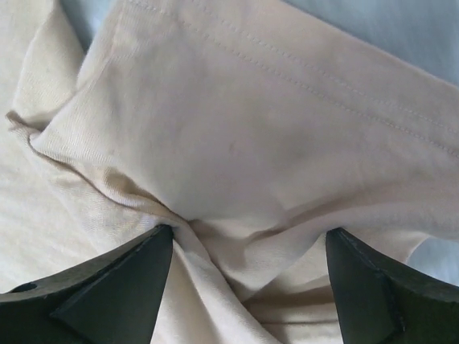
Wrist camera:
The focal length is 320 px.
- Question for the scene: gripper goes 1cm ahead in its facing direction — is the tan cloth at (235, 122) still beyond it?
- yes
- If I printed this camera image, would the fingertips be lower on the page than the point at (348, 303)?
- no
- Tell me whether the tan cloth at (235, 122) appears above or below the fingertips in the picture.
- above
